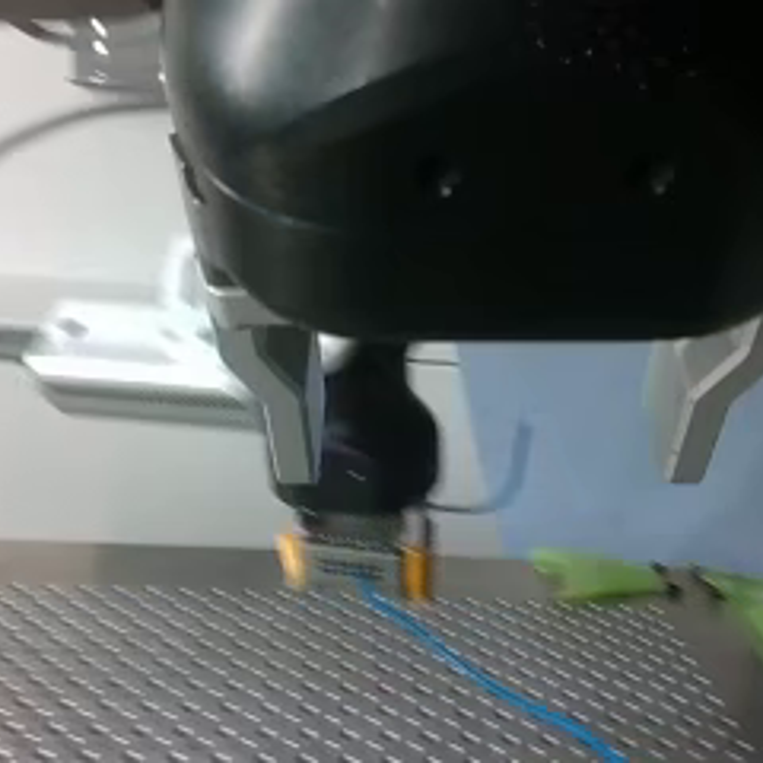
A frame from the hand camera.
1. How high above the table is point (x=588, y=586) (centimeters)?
about 0.0 cm
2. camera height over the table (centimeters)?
about 32.3 cm
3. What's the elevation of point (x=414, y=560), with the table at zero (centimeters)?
about 12.1 cm
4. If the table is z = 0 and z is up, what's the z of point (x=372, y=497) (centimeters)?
about 15.6 cm
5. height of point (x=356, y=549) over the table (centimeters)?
about 12.5 cm
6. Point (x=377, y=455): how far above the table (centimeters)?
about 17.5 cm
